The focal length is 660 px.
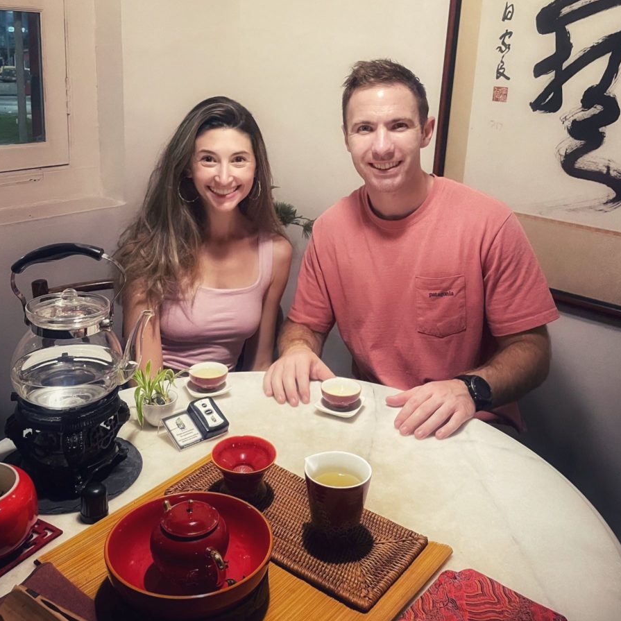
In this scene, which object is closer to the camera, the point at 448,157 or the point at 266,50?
the point at 448,157

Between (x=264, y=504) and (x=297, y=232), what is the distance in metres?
1.68

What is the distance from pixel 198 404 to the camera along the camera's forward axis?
136 centimetres

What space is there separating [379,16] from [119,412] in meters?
1.64

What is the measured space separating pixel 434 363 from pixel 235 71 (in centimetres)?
148

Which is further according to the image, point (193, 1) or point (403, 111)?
point (193, 1)

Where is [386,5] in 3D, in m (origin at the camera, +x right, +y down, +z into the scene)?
(0.25, -1.01, 2.15)

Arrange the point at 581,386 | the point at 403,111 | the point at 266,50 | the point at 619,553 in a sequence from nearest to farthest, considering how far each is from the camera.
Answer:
the point at 619,553
the point at 403,111
the point at 581,386
the point at 266,50

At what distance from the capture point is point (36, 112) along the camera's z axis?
85.2 inches

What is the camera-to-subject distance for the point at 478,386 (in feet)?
4.90

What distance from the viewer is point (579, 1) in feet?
5.67

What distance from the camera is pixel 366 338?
1.85 m

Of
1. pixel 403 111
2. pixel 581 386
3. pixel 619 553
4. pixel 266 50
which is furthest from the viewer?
pixel 266 50

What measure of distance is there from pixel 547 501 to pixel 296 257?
169 cm

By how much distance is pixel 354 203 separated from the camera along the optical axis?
1.89 meters

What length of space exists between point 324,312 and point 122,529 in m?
1.08

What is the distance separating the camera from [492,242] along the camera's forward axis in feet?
5.60

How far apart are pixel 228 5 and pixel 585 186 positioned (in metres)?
1.49

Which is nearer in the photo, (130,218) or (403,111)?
(403,111)

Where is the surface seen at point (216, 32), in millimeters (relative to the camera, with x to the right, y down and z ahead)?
(-354, -1041, 2447)

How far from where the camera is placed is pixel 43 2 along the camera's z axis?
6.76 ft

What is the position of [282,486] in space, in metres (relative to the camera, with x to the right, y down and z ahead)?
(-0.05, 0.30, 1.15)

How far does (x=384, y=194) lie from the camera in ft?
5.78
